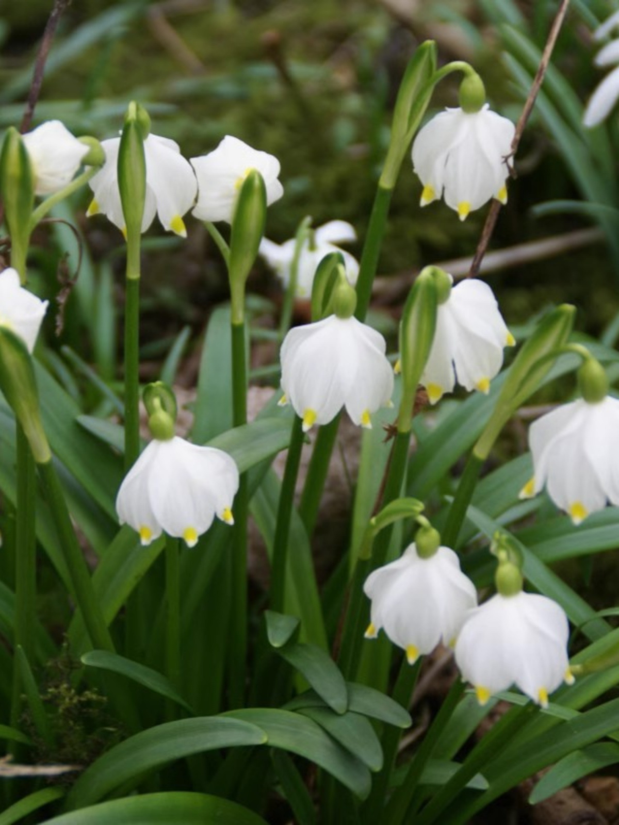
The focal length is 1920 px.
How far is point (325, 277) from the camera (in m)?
0.42
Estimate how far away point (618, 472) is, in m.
0.37
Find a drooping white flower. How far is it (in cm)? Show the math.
Pixel: (466, 342)
Opposite edges: (434, 402), (482, 280)
Apparent size = sqrt((482 - 434)**2 + (402 - 280)**2) = 131 px
Physical size ~ 2.7 cm
Distance = focal length * physical size / apparent size = 1920 * 2.7 / 131 = 39.6 cm
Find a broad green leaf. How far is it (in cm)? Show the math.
Pixel: (159, 753)
Opposite edges: (68, 795), (250, 721)
Apparent size = sqrt((250 - 68)**2 + (795 - 721)**2) = 196 px
Physical size ~ 4.2 cm
Distance = focal length * physical size / apparent size = 1920 * 4.2 / 196 = 41.1 cm
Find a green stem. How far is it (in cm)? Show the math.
Pixel: (239, 522)
Opposite edges: (239, 704), (242, 321)
Apparent size = sqrt((242 - 239)**2 + (704 - 321)**2) = 383 px
Physical size ~ 9.2 cm
Distance = focal length * physical size / apparent size = 1920 * 9.2 / 383 = 46.1 cm
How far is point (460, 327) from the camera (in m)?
0.39
